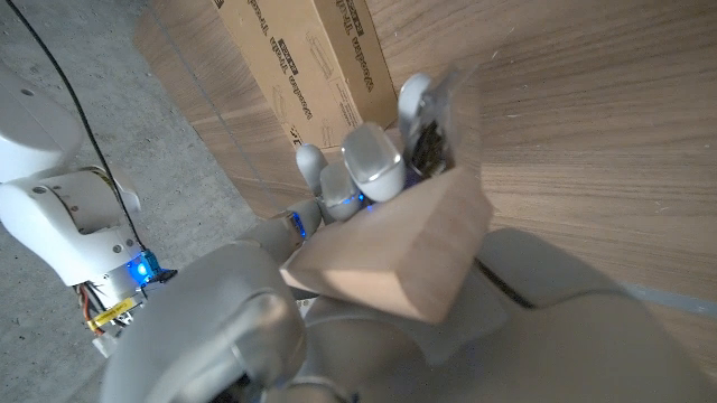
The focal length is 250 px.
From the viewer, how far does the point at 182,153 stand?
0.745 m

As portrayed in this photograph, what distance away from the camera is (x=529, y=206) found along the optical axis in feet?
0.893

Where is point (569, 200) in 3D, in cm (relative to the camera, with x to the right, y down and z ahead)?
(21.2, -0.6, 24.4)

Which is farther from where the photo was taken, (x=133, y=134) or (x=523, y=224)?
(x=133, y=134)

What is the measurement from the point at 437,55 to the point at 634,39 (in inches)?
5.17

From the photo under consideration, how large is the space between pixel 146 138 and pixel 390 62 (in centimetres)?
73.4

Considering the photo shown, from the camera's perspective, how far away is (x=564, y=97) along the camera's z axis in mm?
200

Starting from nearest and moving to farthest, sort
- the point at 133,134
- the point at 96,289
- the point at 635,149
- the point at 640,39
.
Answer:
the point at 640,39
the point at 635,149
the point at 96,289
the point at 133,134

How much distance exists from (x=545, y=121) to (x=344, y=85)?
181 mm

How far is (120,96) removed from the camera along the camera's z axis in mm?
634

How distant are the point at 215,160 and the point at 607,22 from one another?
0.899 metres

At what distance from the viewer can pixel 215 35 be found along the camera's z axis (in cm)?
42.4

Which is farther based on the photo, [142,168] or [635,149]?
[142,168]

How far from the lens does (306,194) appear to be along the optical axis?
1.897 feet

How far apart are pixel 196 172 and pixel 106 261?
0.598 meters

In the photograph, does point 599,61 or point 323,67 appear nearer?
point 599,61

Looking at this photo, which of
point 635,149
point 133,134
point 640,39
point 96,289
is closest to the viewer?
point 640,39

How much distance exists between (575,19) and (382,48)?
0.158 metres

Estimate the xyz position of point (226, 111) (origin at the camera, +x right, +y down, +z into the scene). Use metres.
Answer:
(-0.286, -0.200, 0.565)

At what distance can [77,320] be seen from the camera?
2.041ft

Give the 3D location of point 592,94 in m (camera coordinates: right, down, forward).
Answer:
(0.182, -0.079, 0.189)

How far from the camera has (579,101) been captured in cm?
19.6

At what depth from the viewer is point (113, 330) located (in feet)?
0.849
